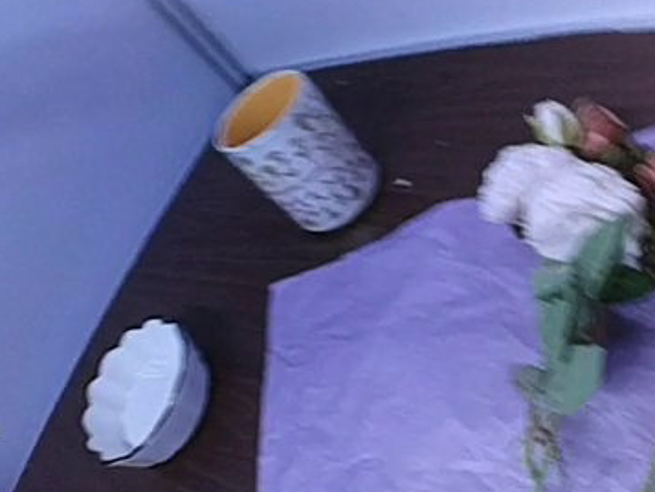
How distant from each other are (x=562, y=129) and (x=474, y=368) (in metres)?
0.16

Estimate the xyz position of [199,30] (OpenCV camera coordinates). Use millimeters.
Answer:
(-182, -300, 824)

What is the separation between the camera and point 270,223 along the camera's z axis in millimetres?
606

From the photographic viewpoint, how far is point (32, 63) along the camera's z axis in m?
0.69

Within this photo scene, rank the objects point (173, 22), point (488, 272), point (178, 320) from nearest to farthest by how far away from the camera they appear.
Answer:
1. point (488, 272)
2. point (178, 320)
3. point (173, 22)

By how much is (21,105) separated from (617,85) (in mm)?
644

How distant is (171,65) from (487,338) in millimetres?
626

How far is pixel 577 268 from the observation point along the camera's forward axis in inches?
12.40

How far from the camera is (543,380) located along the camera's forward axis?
30.7 centimetres

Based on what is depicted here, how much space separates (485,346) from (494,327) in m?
0.01

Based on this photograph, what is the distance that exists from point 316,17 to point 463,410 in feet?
1.69

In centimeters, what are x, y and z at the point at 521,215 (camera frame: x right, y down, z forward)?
(12.2, -2.0, 37.9)

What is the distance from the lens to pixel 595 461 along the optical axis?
29.7cm

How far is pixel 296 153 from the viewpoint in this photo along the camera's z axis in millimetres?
475

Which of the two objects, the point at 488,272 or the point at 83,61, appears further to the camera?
the point at 83,61

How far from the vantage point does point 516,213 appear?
1.252 ft

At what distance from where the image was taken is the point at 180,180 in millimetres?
784

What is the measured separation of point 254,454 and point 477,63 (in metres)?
0.40

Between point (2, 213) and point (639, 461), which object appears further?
point (2, 213)

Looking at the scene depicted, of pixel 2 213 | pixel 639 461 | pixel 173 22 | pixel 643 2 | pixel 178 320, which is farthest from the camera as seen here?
pixel 173 22

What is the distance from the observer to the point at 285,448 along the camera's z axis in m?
0.43

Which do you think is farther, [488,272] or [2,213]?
[2,213]

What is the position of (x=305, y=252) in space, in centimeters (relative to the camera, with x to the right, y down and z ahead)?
(-1.9, 0.6, 54.7)
